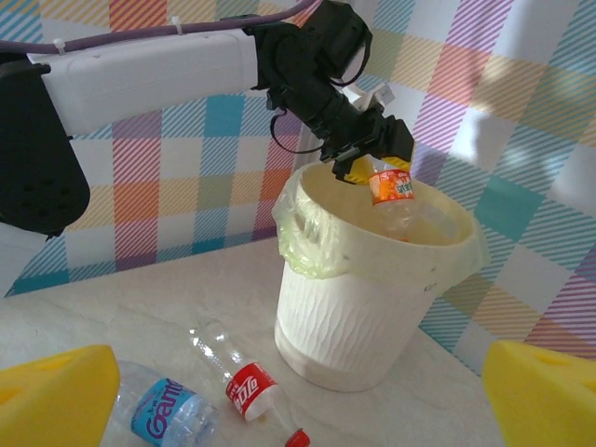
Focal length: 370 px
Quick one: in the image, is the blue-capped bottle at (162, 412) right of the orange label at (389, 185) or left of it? left
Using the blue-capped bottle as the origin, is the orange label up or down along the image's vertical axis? up
